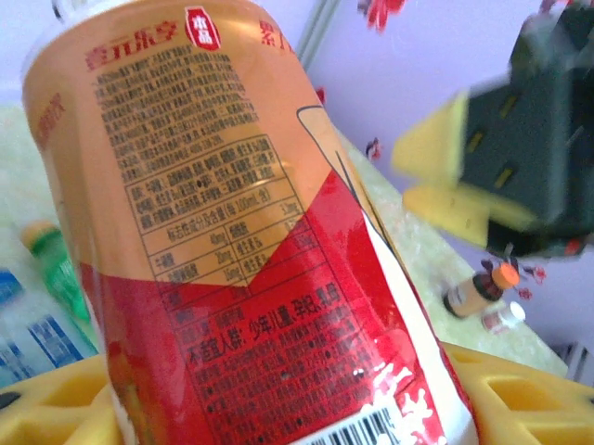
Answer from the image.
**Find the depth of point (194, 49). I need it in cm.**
6.5 cm

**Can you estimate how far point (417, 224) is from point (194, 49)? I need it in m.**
0.595 m

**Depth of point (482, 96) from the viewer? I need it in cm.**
13.6 cm

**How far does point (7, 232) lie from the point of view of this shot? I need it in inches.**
13.6 in

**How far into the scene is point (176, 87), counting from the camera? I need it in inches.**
2.5 in

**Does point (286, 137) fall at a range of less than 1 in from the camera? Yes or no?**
no

